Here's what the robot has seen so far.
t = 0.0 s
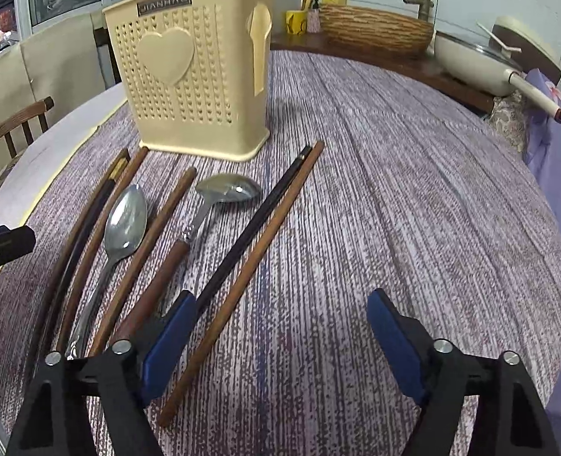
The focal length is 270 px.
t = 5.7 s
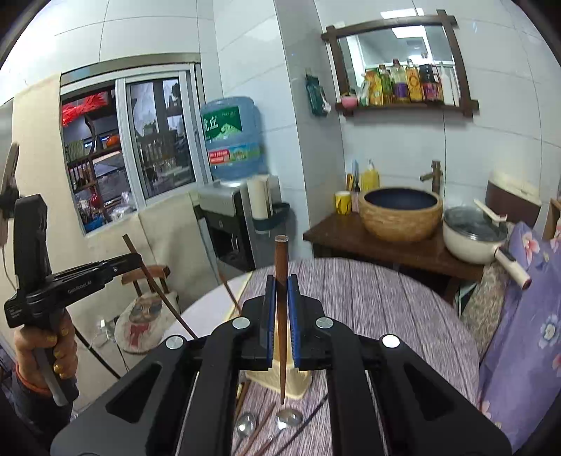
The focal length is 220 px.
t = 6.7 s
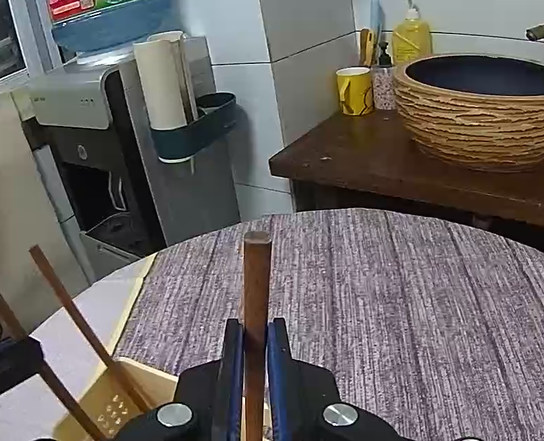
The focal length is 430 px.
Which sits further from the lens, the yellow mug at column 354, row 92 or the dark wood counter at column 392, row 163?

yellow mug

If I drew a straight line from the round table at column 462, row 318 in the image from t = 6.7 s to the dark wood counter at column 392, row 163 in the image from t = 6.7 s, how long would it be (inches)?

15.5

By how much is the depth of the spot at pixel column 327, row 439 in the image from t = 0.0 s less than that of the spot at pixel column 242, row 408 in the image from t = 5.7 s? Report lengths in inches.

8.3

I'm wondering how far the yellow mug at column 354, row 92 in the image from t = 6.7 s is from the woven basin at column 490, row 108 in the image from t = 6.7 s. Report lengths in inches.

17.4

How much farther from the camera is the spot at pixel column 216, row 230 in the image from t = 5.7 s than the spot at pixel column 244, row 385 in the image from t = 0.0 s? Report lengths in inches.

40.6

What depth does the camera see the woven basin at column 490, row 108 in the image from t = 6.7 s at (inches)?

22.9

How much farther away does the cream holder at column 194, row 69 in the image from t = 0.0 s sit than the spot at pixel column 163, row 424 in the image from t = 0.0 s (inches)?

3.0

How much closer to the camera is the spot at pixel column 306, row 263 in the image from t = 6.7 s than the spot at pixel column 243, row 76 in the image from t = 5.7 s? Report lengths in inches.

14.6

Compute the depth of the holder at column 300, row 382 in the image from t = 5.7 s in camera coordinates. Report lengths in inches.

11.7

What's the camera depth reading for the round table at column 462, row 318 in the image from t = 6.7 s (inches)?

16.6

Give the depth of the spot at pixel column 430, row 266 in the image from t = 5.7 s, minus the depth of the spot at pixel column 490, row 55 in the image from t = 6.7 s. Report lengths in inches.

-8.3

